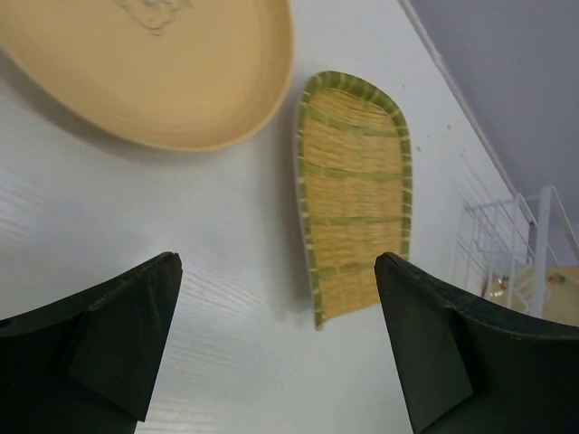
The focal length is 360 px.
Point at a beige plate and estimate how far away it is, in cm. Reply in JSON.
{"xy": [169, 74], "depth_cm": 22.5}
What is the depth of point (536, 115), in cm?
56.6
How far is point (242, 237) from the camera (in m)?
0.262
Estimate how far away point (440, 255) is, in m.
0.484
